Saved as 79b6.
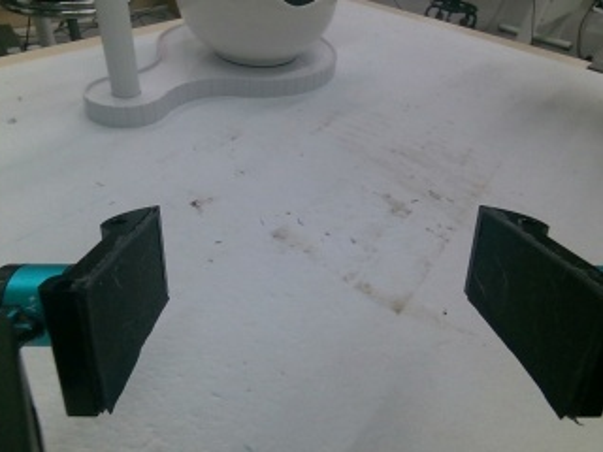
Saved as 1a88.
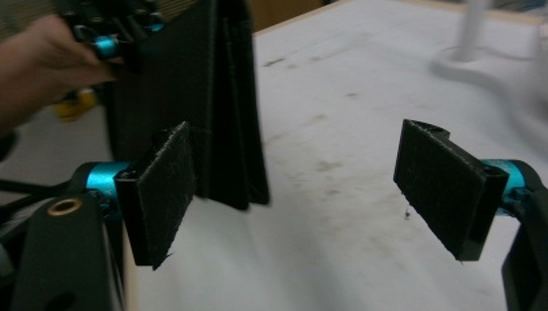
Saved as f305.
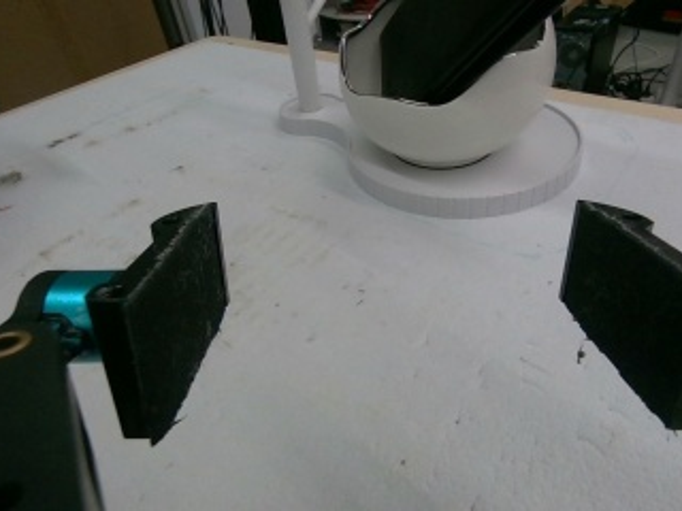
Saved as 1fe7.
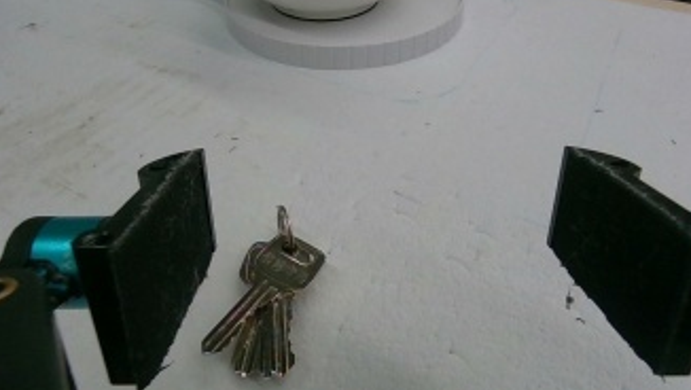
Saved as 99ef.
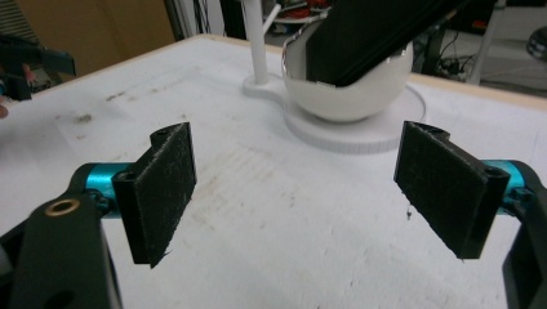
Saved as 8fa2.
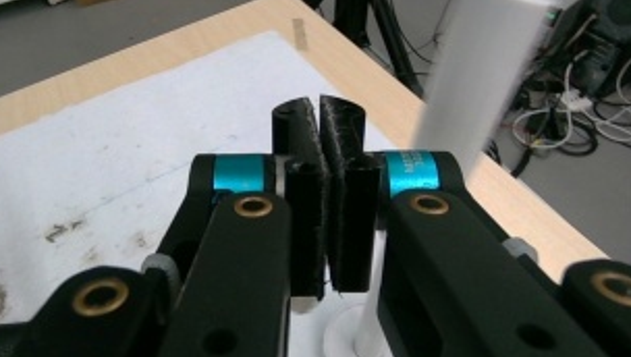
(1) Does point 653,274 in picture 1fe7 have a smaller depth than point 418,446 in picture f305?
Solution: yes
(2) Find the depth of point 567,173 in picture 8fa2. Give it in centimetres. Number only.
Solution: 124.5
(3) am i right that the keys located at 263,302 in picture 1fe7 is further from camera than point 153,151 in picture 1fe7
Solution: no
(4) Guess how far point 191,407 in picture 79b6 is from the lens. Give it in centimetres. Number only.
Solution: 14.0
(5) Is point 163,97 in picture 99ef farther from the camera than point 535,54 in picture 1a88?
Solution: yes
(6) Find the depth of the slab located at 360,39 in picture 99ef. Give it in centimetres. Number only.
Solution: 22.7
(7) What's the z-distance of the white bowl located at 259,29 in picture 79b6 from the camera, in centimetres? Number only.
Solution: 30.4
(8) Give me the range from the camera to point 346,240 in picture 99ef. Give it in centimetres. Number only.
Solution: 21.1
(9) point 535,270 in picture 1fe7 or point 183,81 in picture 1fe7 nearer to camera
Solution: point 535,270 in picture 1fe7
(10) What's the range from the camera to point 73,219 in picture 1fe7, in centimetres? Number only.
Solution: 8.5
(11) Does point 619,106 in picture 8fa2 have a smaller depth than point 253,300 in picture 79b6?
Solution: no
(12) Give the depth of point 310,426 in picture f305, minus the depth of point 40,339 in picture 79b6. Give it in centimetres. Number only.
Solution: 11.2
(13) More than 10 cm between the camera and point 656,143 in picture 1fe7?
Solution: yes
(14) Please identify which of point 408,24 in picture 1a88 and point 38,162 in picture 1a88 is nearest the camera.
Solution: point 408,24 in picture 1a88
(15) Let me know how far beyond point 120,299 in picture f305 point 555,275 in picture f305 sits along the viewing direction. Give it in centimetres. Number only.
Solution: 16.6
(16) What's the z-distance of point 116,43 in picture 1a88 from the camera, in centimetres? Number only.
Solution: 23.4
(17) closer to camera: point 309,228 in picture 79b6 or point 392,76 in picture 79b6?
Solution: point 309,228 in picture 79b6
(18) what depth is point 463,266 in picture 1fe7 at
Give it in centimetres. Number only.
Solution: 17.1
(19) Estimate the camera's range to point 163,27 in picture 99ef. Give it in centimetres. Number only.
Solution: 170.8
